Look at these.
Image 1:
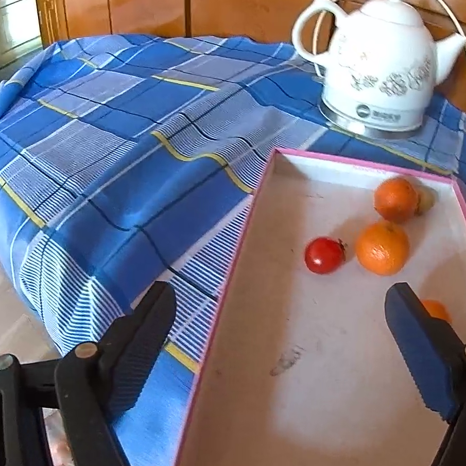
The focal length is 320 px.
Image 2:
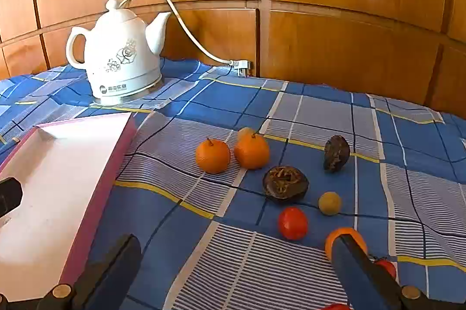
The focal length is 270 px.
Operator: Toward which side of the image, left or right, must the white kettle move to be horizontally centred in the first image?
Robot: Left.
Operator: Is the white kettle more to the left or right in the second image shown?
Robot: Left.
